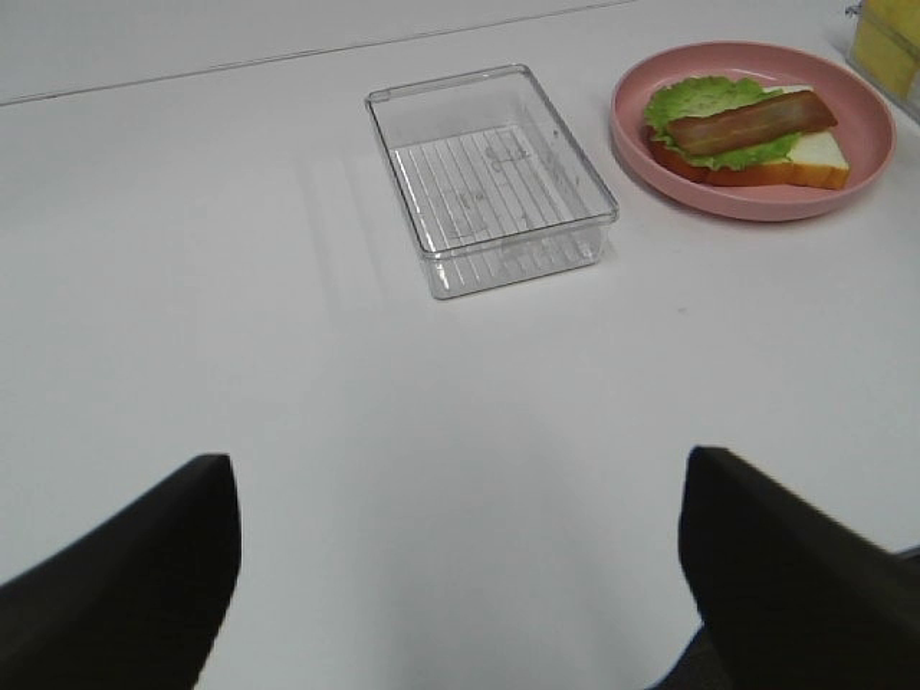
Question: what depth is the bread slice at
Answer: Approx. 20.3in

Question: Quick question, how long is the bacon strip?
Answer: Approx. 4.8in

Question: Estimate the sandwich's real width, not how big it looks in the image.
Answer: Approx. 5.4in

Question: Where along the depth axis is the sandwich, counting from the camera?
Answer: Approx. 20.8in

